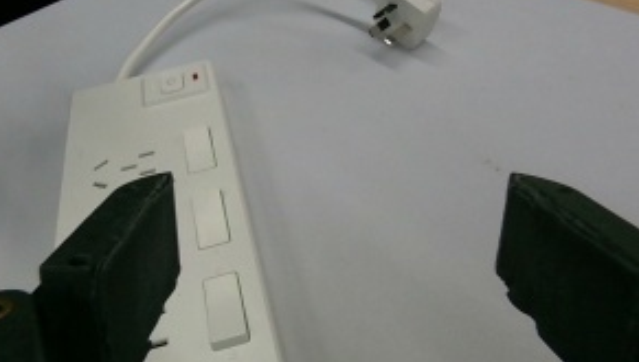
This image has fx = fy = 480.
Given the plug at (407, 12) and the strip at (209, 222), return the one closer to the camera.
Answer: The strip.
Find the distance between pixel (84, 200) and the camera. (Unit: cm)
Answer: 21.7 centimetres.
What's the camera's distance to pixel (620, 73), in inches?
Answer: 11.1 inches.
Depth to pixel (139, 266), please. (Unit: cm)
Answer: 7.9 centimetres.
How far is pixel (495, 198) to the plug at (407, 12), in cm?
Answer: 13.0 centimetres.
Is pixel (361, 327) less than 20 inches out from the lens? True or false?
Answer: True.
